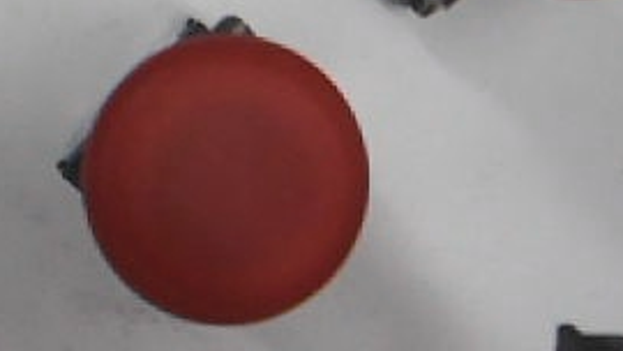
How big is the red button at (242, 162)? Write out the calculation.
Actual size: about 3.7 cm
Edge pixels: (125, 280), (326, 79)
Size in pixels = sqrt((326 - 125)^2 + (280 - 79)^2) = 284 px
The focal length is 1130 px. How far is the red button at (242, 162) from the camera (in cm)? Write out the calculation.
Distance = focal length * actual size / size in pixels = 1130 * 3.7 / 284 = 14.7 cm
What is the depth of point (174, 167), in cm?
14.6
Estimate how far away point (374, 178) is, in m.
0.230
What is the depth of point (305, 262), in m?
0.151
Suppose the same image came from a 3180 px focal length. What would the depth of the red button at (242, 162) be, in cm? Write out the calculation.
Distance = focal length * actual size / size in pixels = 3180 * 3.7 / 284 = 41.4 cm
